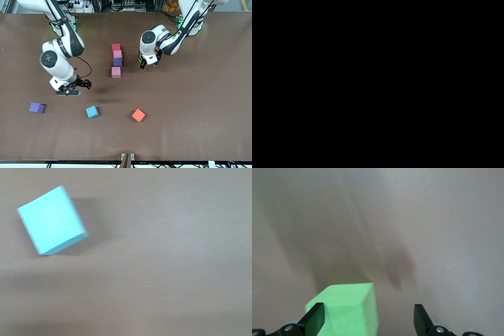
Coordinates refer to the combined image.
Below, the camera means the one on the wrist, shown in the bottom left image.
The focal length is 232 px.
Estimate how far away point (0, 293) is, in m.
0.351
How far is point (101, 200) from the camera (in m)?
0.326
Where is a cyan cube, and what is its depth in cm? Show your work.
Pixel: (52, 220)
Endpoints: (28, 234), (76, 210)
Apparent span = sqrt((76 - 28)**2 + (234 - 210)**2) = 54 px
Physical span ~ 6.5 cm
Distance = focal length * physical span / apparent span = 232 * 6.5 / 54 = 27.9 cm
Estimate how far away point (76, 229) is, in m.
0.274
